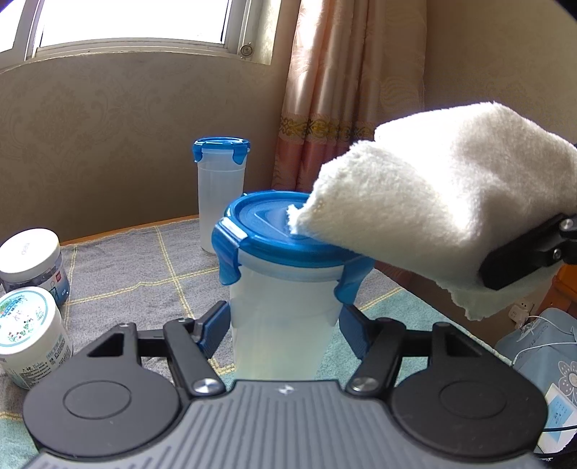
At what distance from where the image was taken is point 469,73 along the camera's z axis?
69.3 cm

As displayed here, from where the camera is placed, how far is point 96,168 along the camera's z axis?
1.664 feet

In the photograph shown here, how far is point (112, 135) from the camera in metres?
0.501

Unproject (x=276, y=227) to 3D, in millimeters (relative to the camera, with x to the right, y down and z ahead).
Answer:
(-4, -7, 115)

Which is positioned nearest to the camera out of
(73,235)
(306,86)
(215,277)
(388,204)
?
(388,204)

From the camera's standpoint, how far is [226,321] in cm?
12.5

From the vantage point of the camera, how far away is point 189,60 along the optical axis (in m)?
0.528

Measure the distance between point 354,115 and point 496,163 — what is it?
2.464ft

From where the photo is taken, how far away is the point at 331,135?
70.6 cm

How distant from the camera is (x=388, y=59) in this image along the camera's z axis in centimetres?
66.8

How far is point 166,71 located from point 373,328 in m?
0.690

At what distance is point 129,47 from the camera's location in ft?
1.569

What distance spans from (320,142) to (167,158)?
1.326 feet

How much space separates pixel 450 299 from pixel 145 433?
49.74 inches

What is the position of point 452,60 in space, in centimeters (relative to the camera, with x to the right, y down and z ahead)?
(65.4, -71.4, 71.2)

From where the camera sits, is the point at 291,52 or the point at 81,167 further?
the point at 291,52

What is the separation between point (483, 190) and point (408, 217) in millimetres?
34

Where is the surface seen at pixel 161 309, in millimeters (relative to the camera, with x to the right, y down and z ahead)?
(-143, 76, 280)

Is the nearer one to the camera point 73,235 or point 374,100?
point 73,235

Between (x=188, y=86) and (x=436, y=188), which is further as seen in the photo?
(x=188, y=86)

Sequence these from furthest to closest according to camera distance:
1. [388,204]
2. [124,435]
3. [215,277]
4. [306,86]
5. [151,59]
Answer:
1. [306,86]
2. [151,59]
3. [215,277]
4. [388,204]
5. [124,435]

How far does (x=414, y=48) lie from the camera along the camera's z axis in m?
0.702

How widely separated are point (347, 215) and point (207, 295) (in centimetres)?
25.9
